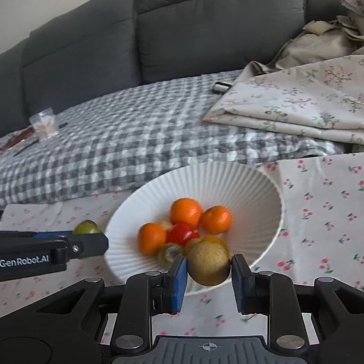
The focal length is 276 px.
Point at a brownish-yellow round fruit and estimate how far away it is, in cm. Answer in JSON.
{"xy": [209, 263], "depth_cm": 13.0}
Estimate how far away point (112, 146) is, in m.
0.480
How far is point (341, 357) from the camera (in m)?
0.048
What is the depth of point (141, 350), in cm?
5.4
